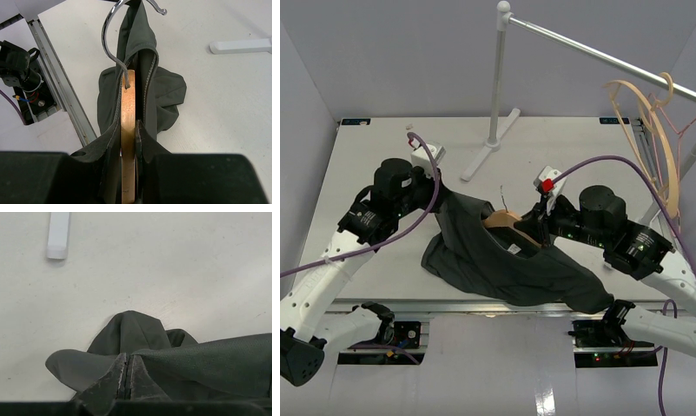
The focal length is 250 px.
Looking at the gripper, is the t-shirt at 216,361 off to its left or its right? Tell me briefly.
Answer: The t-shirt at 216,361? right.
How far ahead of your fingertips is the t-shirt at 216,361, counting only the way the gripper faces (millimeters)? Tell me briefly.
Answer: 6 millimetres along the approach axis.
